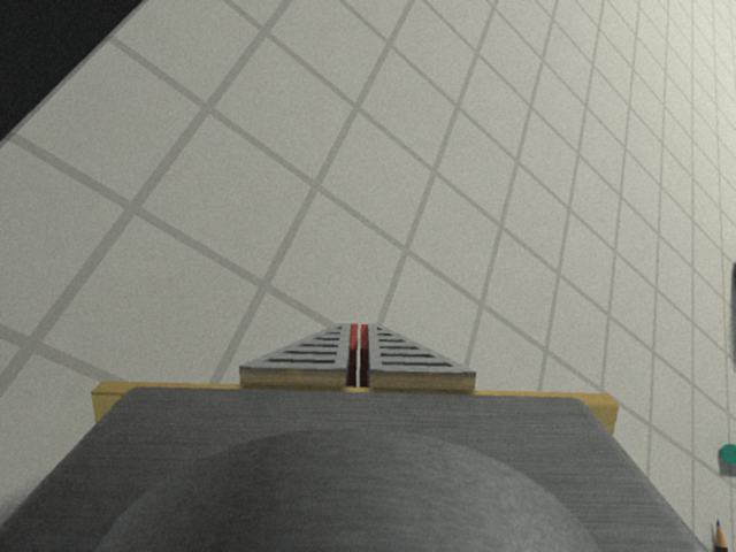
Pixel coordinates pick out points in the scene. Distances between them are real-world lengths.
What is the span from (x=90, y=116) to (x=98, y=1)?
47.34 inches

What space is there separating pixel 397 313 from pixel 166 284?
99mm

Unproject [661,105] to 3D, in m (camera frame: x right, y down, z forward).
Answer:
(0.283, -0.164, 0.449)

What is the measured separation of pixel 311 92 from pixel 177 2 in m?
0.063

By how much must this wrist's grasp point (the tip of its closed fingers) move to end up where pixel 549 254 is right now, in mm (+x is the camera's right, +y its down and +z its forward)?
(115, -37, 129)

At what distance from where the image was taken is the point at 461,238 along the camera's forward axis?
249 millimetres

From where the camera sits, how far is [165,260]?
0.163 m

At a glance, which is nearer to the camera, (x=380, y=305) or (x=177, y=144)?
(x=177, y=144)

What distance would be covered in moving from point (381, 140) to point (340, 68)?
0.041m

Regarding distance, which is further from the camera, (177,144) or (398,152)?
(398,152)

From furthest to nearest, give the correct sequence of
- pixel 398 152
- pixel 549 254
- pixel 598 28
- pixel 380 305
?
1. pixel 598 28
2. pixel 549 254
3. pixel 398 152
4. pixel 380 305

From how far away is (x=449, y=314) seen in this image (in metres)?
0.230

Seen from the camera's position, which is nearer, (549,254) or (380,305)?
(380,305)

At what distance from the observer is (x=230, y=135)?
7.44 inches

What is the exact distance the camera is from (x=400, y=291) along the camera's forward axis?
8.55 inches

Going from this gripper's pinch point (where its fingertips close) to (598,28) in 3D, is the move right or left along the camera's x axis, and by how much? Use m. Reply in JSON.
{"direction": "right", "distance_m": 0.207}

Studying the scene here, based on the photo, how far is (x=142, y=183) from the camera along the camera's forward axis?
0.542ft

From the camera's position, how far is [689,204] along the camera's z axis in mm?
427

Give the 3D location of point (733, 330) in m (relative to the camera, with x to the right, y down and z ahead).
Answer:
(0.321, 0.048, 0.410)

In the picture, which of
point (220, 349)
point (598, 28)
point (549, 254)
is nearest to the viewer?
point (220, 349)

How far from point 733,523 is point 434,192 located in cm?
32.3

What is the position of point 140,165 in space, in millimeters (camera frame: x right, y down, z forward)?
(-81, -40, 167)

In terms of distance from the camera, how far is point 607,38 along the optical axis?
41.8 centimetres

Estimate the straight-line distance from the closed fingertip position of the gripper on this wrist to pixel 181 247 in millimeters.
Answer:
73

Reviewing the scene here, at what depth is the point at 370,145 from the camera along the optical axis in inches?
9.04

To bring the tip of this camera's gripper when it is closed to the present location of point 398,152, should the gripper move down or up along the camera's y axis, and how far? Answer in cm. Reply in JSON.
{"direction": "up", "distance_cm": 8.8}

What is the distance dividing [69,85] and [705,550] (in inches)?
8.12
